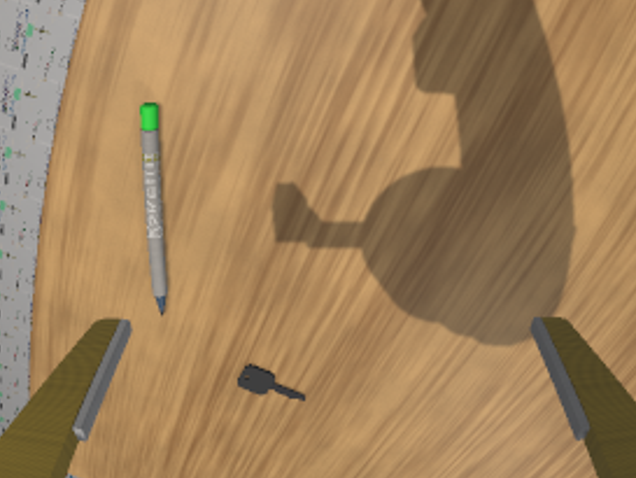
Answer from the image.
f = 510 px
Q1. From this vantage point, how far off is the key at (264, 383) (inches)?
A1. The depth is 14.4 inches.

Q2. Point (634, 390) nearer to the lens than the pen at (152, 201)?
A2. No.

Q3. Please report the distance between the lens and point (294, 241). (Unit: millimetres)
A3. Roughly 313 millimetres.

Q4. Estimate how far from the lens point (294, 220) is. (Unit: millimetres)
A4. About 306 millimetres.

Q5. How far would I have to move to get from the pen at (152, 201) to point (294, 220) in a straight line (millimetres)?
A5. Roughly 86 millimetres.

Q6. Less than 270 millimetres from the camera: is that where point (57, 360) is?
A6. No.

